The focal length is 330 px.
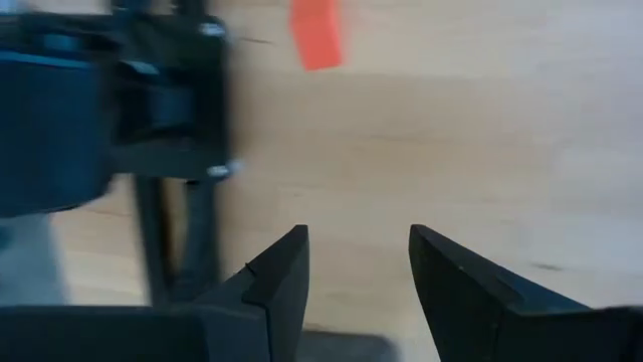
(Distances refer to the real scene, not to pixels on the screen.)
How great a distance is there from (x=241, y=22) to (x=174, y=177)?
0.442ft

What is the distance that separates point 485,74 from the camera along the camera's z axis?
9.02 inches

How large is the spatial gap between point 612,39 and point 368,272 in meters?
0.244

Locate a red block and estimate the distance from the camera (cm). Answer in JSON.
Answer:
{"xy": [315, 32], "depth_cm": 24.0}

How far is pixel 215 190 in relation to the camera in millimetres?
293

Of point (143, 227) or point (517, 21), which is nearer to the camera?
point (517, 21)

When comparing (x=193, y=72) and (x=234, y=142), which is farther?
(x=234, y=142)

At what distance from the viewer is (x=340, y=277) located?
0.303 meters

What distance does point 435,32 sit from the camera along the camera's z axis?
0.227m

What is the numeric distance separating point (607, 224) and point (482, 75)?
150 mm

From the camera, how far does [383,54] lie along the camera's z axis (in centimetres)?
23.8

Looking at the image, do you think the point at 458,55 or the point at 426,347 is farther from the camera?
the point at 426,347

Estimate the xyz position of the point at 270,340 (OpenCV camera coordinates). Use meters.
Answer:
(-0.012, 0.036, 0.074)

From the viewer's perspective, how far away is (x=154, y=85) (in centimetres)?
23.1

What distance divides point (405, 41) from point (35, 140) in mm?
221

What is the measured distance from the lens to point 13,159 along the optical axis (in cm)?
13.1

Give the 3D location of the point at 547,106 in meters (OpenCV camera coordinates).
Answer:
(0.158, -0.055, 0.228)

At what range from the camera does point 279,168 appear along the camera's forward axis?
0.281 m
